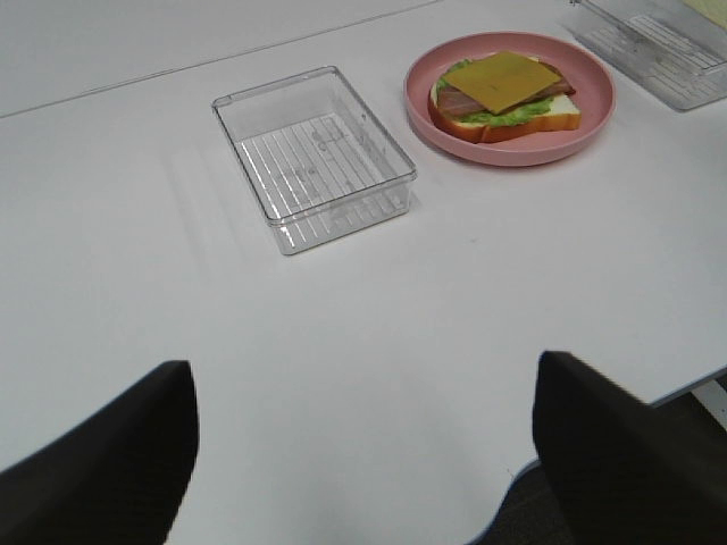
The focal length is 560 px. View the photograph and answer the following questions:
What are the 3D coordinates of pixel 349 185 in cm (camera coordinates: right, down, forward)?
(-1.2, -5.9, 53.0)

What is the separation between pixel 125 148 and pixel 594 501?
1.910ft

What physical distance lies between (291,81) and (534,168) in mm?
255

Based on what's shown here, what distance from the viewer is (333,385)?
394 mm

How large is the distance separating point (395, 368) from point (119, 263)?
253mm

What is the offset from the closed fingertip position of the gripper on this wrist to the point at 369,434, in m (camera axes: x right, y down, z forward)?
(0.006, 0.091, 0.248)

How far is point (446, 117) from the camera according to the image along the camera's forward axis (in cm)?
55.1

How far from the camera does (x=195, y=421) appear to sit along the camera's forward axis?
12.0 cm

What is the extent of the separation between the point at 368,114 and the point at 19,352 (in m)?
0.35

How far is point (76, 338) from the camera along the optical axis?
1.412 feet

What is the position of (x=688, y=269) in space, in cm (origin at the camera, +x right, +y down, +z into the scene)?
(25.8, 1.7, 44.6)

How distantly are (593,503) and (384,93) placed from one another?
573 mm

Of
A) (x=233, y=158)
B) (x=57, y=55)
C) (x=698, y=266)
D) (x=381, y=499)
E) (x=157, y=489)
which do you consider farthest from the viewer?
(x=57, y=55)

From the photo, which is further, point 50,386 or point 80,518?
point 50,386

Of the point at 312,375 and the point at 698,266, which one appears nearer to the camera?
the point at 312,375

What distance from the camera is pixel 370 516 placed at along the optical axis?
1.102 feet

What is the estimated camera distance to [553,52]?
61.9cm

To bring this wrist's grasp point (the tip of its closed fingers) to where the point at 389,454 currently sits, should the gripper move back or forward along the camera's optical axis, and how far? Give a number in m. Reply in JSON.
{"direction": "forward", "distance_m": 0.239}

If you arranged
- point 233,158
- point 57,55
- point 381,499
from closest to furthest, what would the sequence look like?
point 381,499, point 233,158, point 57,55

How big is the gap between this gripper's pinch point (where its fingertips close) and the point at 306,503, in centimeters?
25.6

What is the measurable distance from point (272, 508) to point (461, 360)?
0.522ft

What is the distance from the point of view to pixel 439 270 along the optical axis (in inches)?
18.01

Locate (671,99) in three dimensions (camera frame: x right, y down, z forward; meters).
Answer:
(0.318, -0.152, 0.580)

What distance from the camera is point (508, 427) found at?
0.37 m

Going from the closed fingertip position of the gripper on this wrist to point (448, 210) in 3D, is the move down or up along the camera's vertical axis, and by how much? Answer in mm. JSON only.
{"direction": "up", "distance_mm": 65}

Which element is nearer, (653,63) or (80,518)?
(80,518)

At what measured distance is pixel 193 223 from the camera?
0.51m
